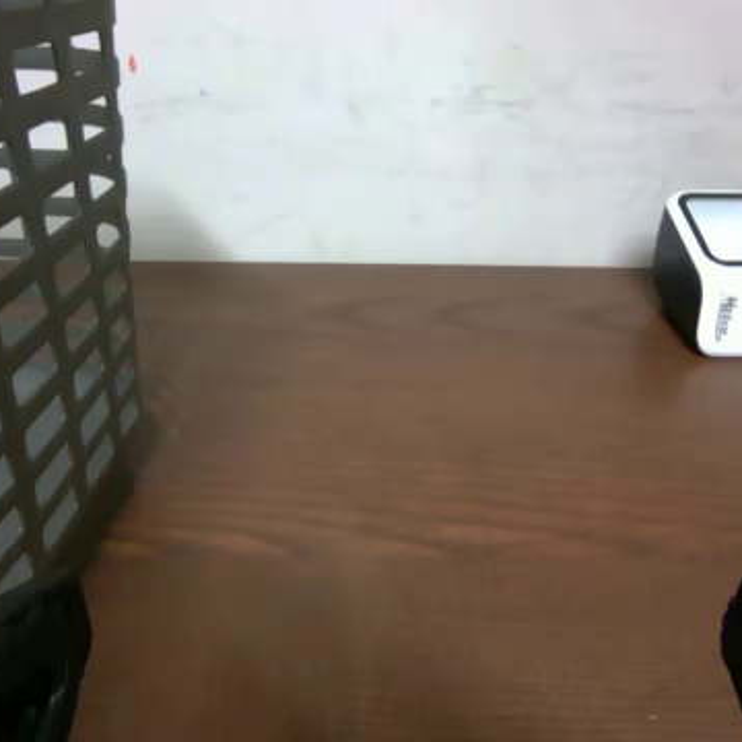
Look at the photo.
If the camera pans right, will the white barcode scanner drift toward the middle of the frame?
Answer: yes
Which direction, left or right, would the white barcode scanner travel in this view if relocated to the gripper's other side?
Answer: left
